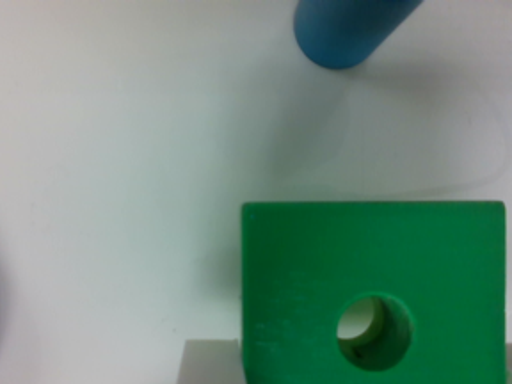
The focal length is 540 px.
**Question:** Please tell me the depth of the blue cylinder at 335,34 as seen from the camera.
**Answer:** 145 millimeters

